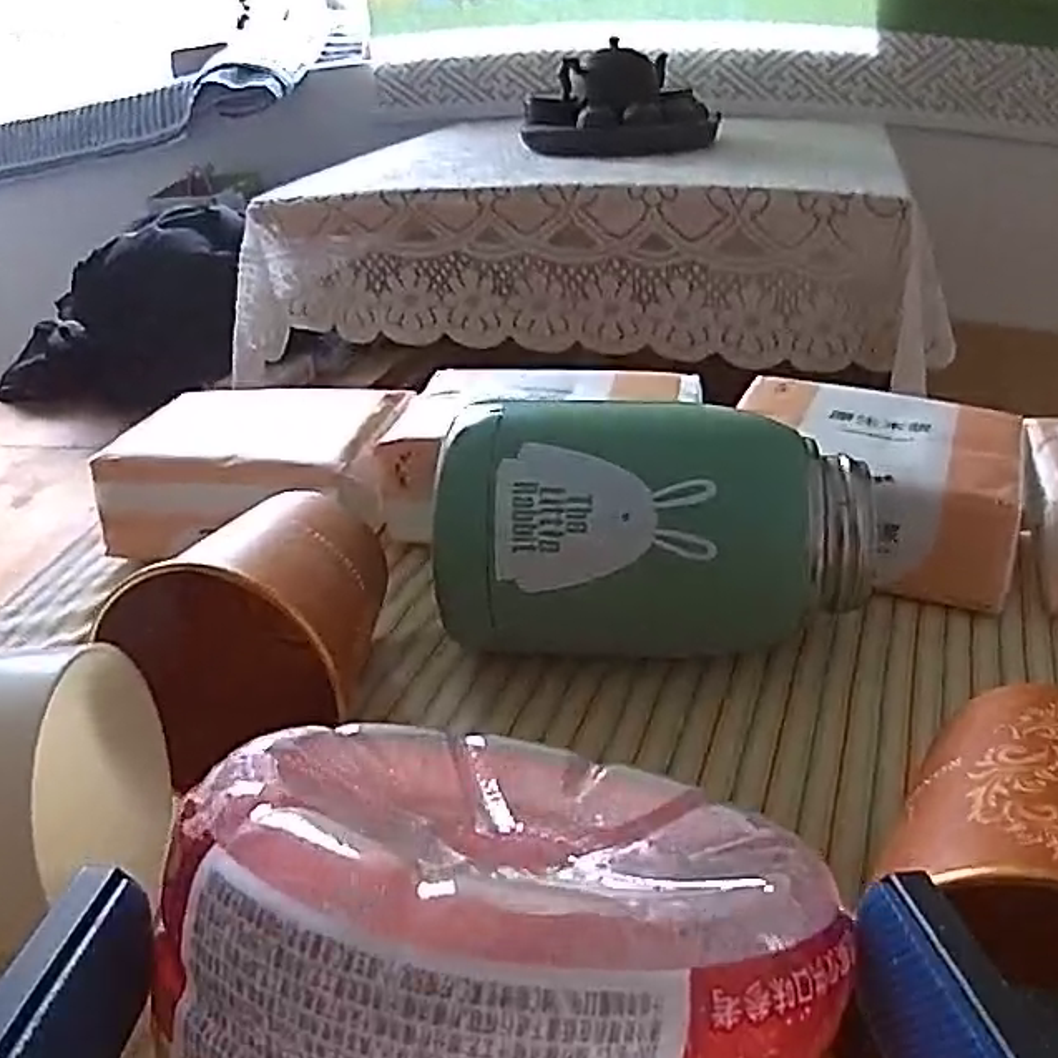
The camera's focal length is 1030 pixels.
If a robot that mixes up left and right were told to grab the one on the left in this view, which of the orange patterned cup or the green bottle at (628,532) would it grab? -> The orange patterned cup
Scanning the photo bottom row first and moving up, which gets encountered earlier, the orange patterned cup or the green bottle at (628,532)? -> The orange patterned cup
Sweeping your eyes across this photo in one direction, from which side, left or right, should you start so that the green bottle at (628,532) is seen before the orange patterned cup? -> Left
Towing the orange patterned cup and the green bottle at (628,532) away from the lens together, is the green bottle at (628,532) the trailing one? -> No
